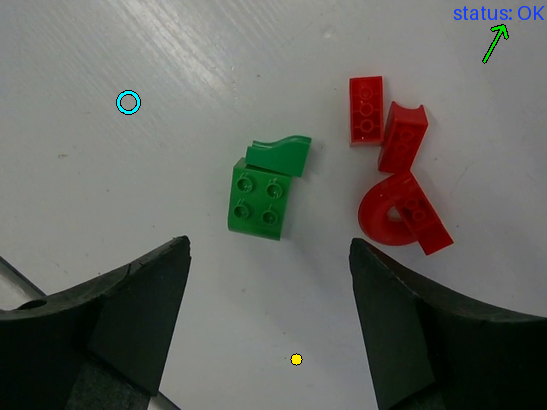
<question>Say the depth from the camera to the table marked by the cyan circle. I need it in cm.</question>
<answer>19.1 cm.</answer>
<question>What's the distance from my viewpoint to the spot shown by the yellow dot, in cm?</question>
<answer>25.3 cm.</answer>
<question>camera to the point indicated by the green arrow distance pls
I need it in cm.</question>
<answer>15.3 cm.</answer>
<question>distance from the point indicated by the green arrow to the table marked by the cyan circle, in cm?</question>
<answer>19.6 cm.</answer>
